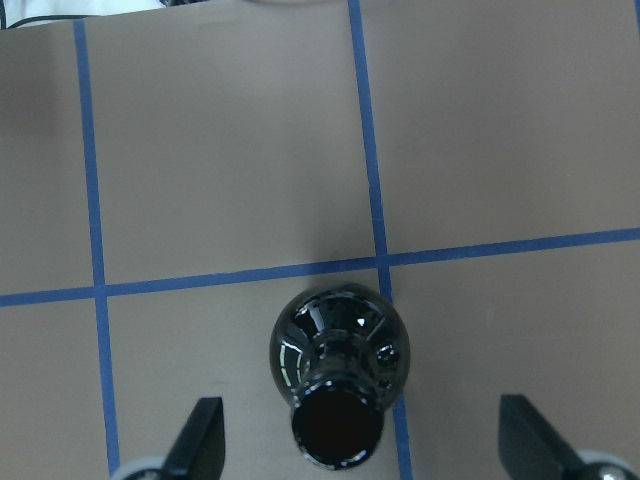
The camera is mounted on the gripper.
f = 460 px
Give the two-axis move, ignoring depth, that centers the gripper on the bottle. A rough figure will do. Answer in a sentence.
Depth aside, aligning with the bottle needs a move of 6mm to the left and 13mm up.

How far forward, along the gripper's axis, is the bottle from the tips of the jaws? A rough figure will do. Answer in a sentence.
Measured along the approach axis, the fingertips are short of the bottle by 23mm.

